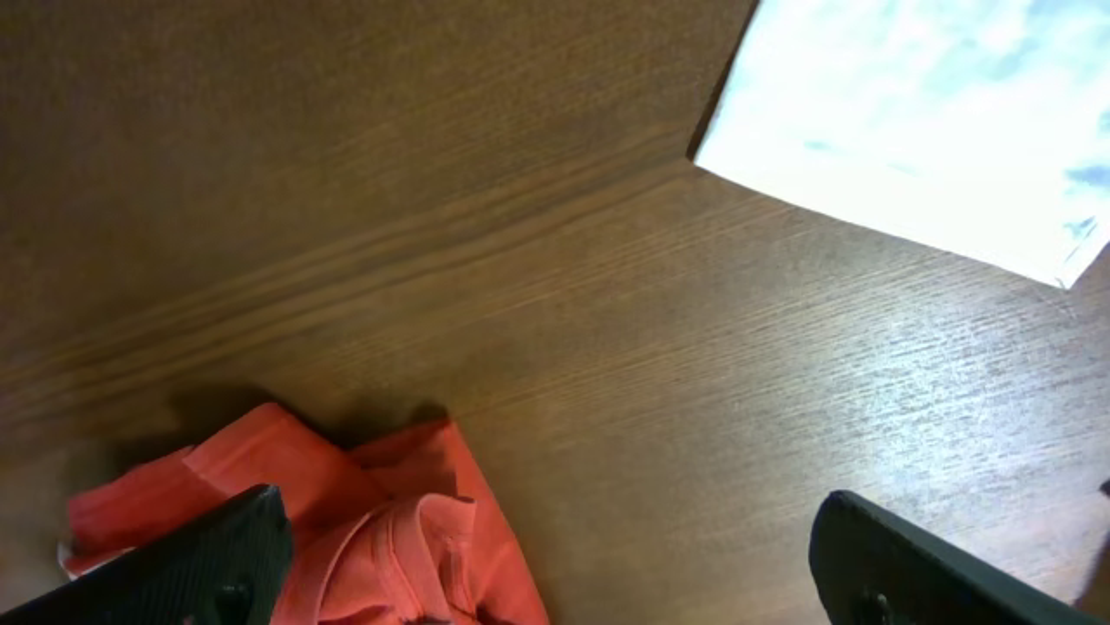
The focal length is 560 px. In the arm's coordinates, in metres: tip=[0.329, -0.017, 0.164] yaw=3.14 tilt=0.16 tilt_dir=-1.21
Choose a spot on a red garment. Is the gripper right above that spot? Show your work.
Red garment: pixel (406, 552)
Going straight down, the gripper lands at: (573, 281)
Offset right in the picture ≈ -0.067 m
Offset up in the picture ≈ -0.104 m
Picture right, in the arm's axes = (cos(yaw), sin(yaw)) = (cos(3.14), sin(3.14)) = (-1.000, 0.002)
Picture up, in the arm's axes = (-sin(yaw), cos(yaw)) = (-0.002, -1.000)
Move = offset right × picture right + offset up × picture up = -0.067 × (-1.000, 0.002) + (-0.104) × (-0.002, -1.000) = (0.067, 0.104) m
Goal = tip + move = (0.329, -0.017) + (0.067, 0.104) = (0.396, 0.087) m
Distance to move = √(0.067² + 0.104²) = 0.124 m
Lined up (within 0.02 m)? 0.124 ≥ 0.02, so no
